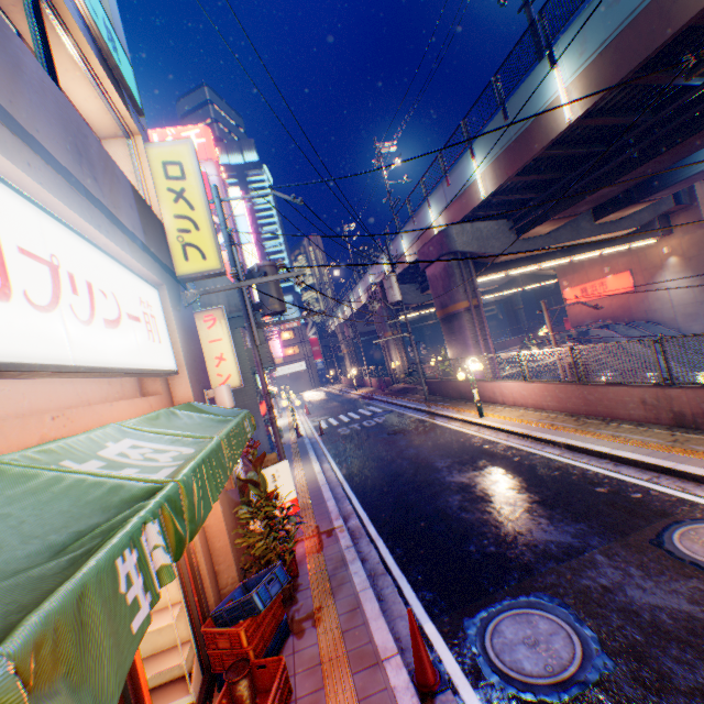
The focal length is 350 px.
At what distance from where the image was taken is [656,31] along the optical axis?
8906 mm

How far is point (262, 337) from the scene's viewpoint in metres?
18.5

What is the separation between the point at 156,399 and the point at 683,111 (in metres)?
17.3

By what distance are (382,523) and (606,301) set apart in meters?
31.3

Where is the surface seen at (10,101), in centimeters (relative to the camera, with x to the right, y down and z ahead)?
(-240, -176, 247)

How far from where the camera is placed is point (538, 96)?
12516 millimetres

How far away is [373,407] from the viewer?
25078 millimetres

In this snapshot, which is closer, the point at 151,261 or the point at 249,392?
the point at 151,261

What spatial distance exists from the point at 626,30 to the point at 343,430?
59.9 ft

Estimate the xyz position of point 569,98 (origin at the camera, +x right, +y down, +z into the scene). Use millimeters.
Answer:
(7098, -8284, 11500)

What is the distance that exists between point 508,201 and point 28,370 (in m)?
20.7

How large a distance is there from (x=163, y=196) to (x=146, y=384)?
363 centimetres

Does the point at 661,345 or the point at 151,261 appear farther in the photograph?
the point at 661,345

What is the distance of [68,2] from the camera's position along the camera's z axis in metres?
4.20

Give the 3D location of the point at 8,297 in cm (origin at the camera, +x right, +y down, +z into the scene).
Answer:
(-209, -33, 214)

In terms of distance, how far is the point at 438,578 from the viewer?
571 centimetres

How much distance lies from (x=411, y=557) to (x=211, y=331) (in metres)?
11.1

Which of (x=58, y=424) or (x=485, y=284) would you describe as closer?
(x=58, y=424)

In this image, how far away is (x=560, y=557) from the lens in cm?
548

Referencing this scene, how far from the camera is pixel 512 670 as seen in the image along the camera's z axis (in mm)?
3916

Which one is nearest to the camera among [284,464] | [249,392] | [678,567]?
[678,567]

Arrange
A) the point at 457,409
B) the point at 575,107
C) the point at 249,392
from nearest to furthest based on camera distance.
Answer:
the point at 575,107 → the point at 457,409 → the point at 249,392

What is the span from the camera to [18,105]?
8.39ft
